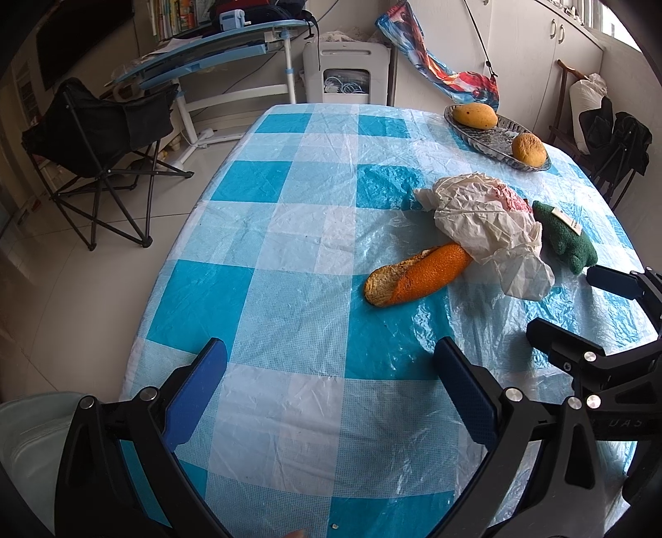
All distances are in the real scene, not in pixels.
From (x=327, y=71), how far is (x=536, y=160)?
972 mm

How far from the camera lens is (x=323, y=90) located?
886 millimetres

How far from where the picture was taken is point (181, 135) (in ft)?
3.582

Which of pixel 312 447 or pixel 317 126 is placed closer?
pixel 312 447

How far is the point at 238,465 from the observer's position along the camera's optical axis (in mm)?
78

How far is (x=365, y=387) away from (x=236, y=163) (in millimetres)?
200

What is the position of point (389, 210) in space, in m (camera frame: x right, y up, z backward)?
(0.040, 0.039, -0.163)

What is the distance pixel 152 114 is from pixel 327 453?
0.937m

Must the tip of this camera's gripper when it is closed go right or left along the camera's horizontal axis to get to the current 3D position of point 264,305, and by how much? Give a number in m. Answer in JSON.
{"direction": "left", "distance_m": 0.033}

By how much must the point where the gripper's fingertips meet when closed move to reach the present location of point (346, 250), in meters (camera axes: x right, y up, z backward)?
(0.010, 0.045, -0.014)

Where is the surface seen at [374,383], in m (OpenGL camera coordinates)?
(0.020, -0.050, -0.102)

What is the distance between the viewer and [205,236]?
0.152 metres

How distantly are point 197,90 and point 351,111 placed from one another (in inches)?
51.49

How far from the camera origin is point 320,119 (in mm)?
250

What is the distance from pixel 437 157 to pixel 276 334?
0.671ft

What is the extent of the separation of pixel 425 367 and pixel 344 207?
0.110 m

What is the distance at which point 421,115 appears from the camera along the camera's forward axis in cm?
26.3

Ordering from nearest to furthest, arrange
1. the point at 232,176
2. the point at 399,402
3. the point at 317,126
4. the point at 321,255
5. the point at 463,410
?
the point at 463,410 < the point at 399,402 < the point at 321,255 < the point at 232,176 < the point at 317,126

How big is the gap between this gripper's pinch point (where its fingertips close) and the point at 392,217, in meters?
0.084

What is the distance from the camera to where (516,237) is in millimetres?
108

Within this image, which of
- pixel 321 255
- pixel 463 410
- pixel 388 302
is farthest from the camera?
pixel 321 255

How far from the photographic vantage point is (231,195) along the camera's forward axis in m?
0.176

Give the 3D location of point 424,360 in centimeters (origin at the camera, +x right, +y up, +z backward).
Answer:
(4.4, -4.2, -10.7)

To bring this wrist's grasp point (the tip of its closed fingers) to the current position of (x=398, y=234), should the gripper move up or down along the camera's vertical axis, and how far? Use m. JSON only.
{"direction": "up", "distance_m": 0.056}

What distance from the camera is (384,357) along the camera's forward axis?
108 millimetres

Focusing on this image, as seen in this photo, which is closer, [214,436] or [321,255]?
[214,436]

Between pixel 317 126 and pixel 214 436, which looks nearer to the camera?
pixel 214 436
